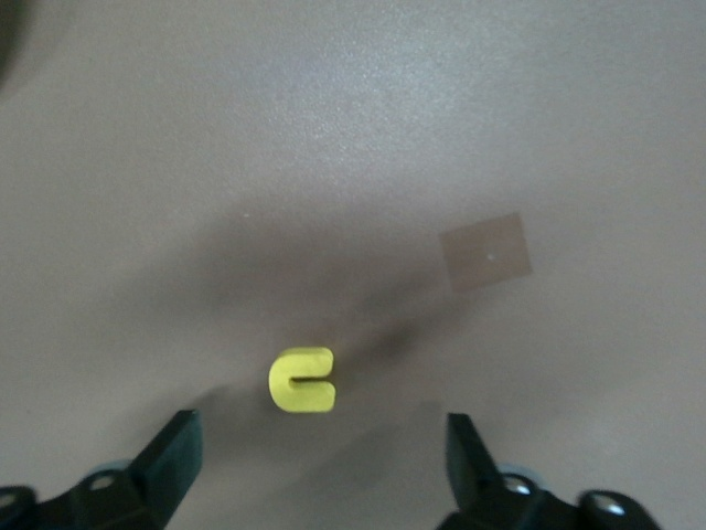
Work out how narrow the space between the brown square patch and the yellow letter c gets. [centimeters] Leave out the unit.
5.1

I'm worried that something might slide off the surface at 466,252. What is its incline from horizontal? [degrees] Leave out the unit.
0

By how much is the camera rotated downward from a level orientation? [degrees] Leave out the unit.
80

